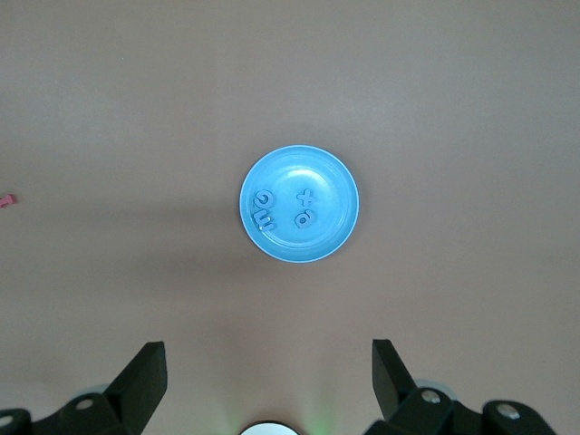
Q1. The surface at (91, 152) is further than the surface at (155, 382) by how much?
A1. ~18.0 inches

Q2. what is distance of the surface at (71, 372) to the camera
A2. ~26.6 inches

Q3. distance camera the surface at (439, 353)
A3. ~25.8 inches

